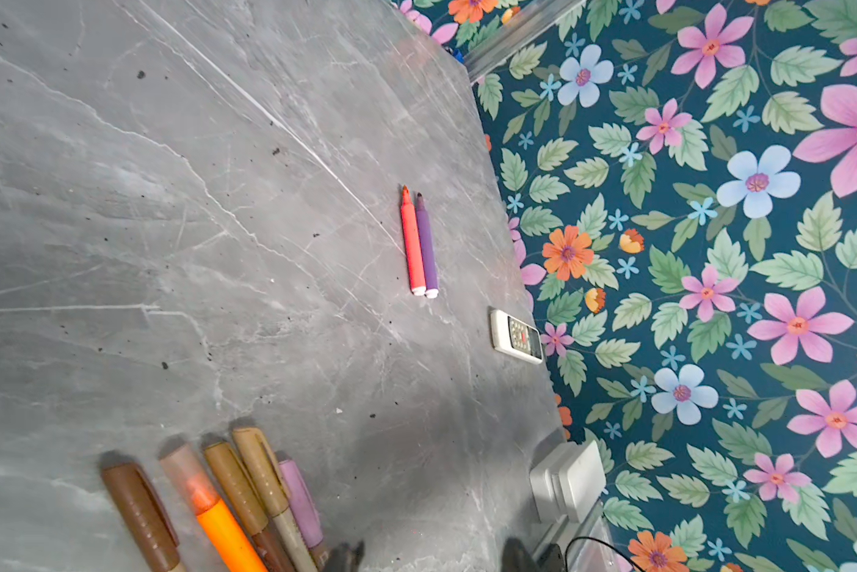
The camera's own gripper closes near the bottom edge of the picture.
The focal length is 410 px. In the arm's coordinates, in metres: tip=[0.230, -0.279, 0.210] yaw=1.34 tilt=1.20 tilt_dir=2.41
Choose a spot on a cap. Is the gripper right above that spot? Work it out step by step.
Cap: at (134, 498)
Spot straight below the gripper: (127, 562)
Offset right in the image ≈ -0.008 m
Offset up in the image ≈ 0.026 m
Image right, in the arm's axes = (cos(yaw), sin(yaw)) = (cos(1.34), sin(1.34)) = (0.229, 0.973)
Image up, in the arm's axes = (-sin(yaw), cos(yaw)) = (-0.973, 0.229)
Move = offset right × image right + offset up × image up = -0.008 × (0.229, 0.973) + 0.026 × (-0.973, 0.229) = (-0.027, -0.002) m
New position = tip + move = (0.230, -0.279) + (-0.027, -0.002) = (0.203, -0.281) m
Length of the move = √((-0.027)² + (-0.002)²) = 0.027 m
Lined up (within 0.02 m)? 0.027 ≥ 0.02, so no
